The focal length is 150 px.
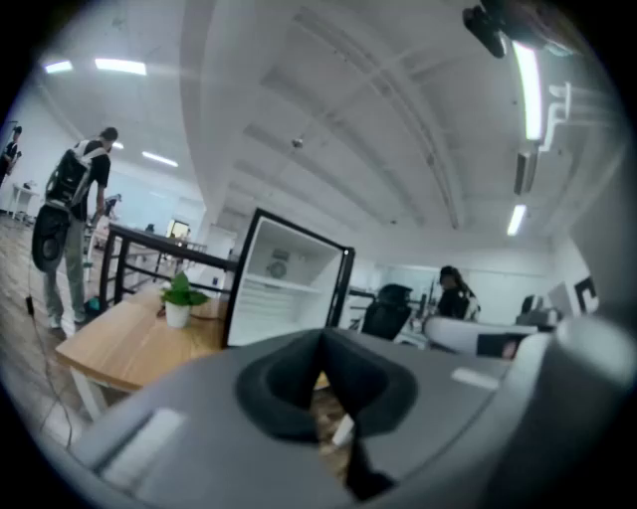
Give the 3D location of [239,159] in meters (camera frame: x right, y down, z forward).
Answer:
(-1.918, -2.262, 2.979)

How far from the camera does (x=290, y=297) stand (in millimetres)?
717

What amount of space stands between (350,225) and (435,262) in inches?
113.18

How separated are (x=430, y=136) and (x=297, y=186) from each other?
3168 mm

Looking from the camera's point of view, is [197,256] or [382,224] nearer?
[197,256]

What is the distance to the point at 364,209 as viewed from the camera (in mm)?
4231

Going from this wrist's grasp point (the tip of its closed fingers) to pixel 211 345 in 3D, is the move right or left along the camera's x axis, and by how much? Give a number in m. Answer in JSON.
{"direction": "left", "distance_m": 0.362}

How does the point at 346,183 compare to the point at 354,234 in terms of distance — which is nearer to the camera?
the point at 346,183

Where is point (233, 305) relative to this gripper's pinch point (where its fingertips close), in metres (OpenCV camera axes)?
(-0.256, 0.095, 0.273)

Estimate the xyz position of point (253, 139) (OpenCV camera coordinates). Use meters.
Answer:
(-1.361, -2.350, 2.482)

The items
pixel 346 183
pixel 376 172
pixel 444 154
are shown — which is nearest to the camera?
pixel 444 154

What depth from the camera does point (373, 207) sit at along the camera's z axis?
4.049 m

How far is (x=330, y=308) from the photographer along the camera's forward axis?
609 millimetres

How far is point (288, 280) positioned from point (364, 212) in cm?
422.0

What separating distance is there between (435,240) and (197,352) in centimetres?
521.7

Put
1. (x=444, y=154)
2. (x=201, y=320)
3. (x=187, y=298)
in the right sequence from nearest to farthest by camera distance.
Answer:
(x=187, y=298)
(x=201, y=320)
(x=444, y=154)

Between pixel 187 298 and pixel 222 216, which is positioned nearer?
pixel 187 298

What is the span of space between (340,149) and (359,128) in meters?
0.536

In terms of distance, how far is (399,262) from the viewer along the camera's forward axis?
4.457 m

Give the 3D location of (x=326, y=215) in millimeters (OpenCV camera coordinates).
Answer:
(234, -1282, 4833)

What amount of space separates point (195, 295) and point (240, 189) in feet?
14.346

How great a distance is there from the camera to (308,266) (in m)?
0.770

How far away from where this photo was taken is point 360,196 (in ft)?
12.189

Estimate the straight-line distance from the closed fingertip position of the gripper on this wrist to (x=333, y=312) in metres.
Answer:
0.524

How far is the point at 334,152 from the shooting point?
2581mm

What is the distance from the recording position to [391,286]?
101.7 centimetres

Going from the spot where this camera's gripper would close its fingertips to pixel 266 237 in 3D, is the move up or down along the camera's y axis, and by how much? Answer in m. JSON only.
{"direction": "up", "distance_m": 0.125}
